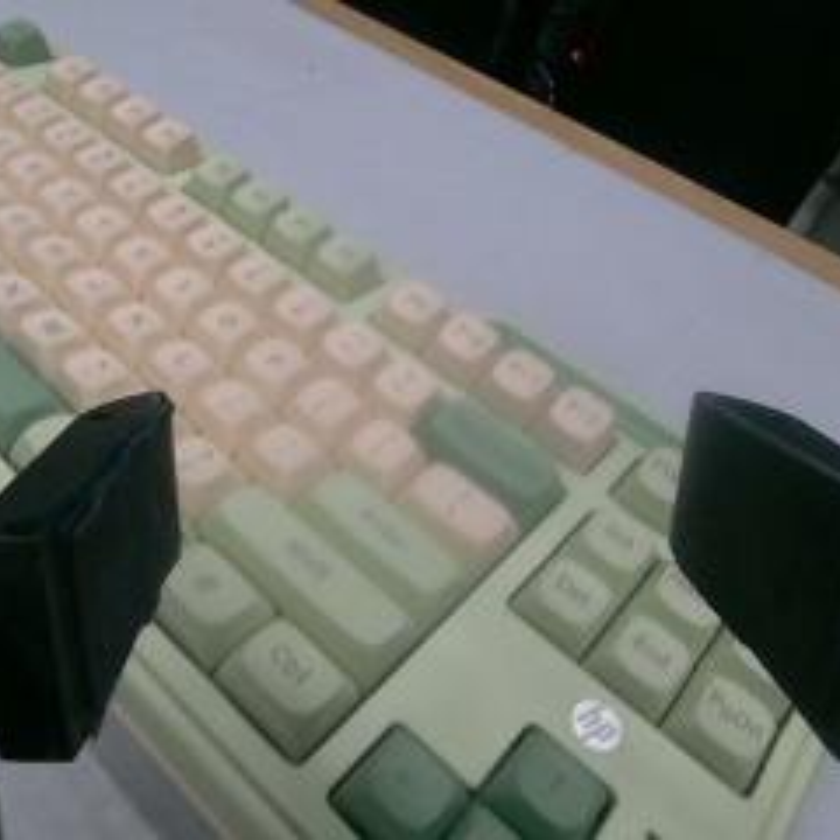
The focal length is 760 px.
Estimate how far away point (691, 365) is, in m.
0.30
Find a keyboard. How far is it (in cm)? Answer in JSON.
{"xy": [435, 663], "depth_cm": 15.4}
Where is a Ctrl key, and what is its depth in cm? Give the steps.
Pixel: (281, 680)
Endpoints: (244, 645), (328, 729)
Apparent size = sqrt((328 - 244)**2 + (729 - 645)**2) = 119 px
Physical size ~ 2.2 cm
Distance from the camera = focal length * physical size / apparent size = 760 * 2.2 / 119 = 14.1 cm
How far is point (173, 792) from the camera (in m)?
0.15
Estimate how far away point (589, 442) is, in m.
0.19
